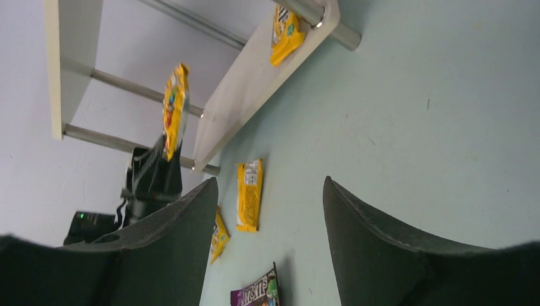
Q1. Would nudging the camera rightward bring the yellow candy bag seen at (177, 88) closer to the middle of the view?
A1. No

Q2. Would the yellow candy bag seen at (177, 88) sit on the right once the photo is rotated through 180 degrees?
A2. Yes

